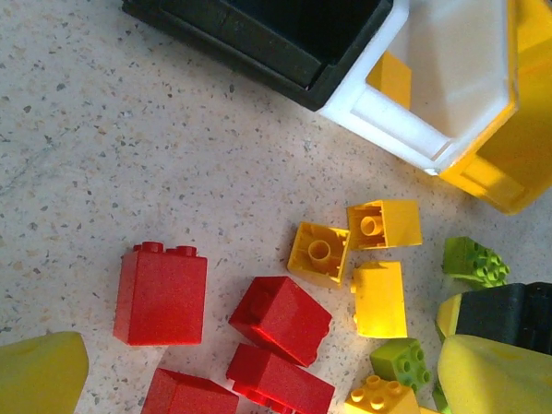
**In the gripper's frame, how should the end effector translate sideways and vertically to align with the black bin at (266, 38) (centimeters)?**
right 0.1 cm; up 7.3 cm

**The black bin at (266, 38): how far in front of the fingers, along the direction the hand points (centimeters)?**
approximately 14.3 cm

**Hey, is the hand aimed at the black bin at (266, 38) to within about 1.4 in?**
nope

